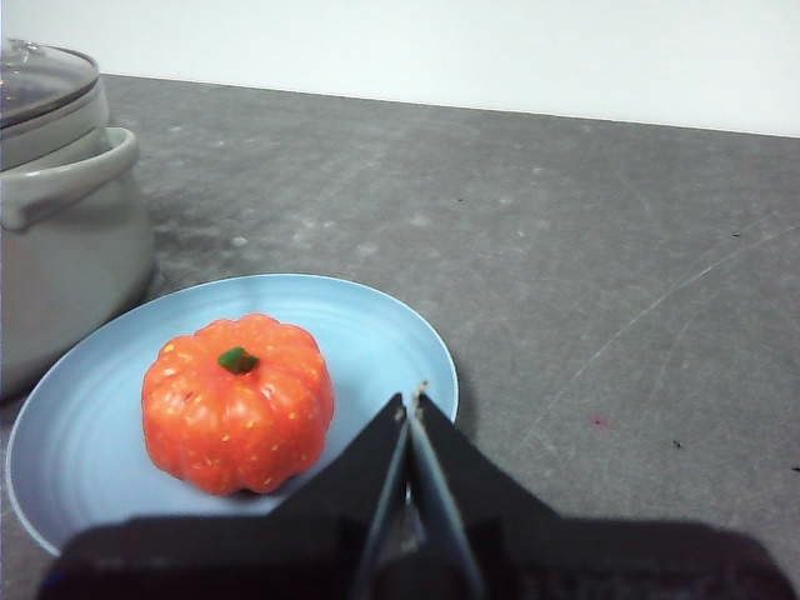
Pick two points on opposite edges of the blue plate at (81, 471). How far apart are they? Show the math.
True span ~ 20.0 cm
Opposite edges: (10, 441), (450, 357)
Span in pixels = sqrt((450 - 10)**2 + (441 - 357)**2) = 448 px
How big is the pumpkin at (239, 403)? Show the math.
True span ~ 7.5 cm
Opposite edges: (143, 409), (333, 398)
Span in pixels = sqrt((333 - 143)**2 + (409 - 398)**2) = 190 px
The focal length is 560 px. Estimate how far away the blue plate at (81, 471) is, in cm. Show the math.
Depth = focal length * true span / span in pixels = 560 * 20.0 / 448 = 25.0 cm
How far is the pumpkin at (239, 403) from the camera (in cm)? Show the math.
Depth = focal length * true span / span in pixels = 560 * 7.5 / 190 = 22.1 cm
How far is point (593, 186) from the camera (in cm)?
52.7
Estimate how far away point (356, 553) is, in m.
0.07
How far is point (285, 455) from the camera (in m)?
0.23
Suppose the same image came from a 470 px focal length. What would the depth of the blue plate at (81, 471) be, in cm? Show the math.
Depth = focal length * true span / span in pixels = 470 * 20.0 / 448 = 21.0 cm
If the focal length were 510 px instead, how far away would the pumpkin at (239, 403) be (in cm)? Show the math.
Depth = focal length * true span / span in pixels = 510 * 7.5 / 190 = 20.1 cm
